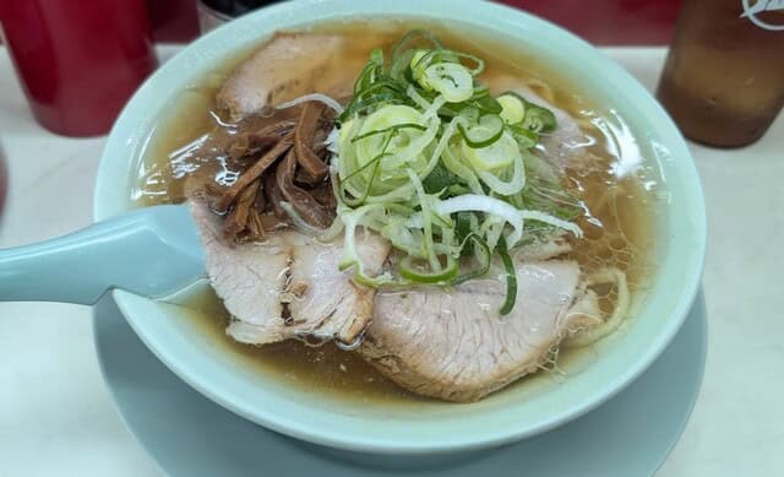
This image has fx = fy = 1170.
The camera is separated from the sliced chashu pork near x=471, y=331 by 37.5 centimeters.
